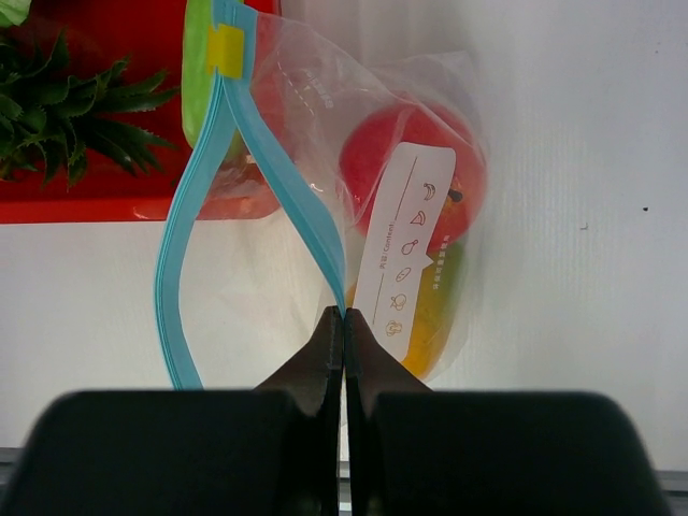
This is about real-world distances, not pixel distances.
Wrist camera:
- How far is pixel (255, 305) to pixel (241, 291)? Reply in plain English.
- Best guess: 1.5 cm.
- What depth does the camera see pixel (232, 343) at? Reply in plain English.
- Maybe 33.6 cm.
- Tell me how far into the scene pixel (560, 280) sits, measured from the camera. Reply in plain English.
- Roughly 28.3 cm.
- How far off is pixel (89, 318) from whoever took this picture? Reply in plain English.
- I'd estimate 35.1 cm.
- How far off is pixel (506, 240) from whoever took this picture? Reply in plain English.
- 28.1 cm from the camera.
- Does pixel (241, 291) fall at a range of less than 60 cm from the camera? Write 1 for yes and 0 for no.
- 1
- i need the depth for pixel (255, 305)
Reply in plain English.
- 32.3 cm, roughly.
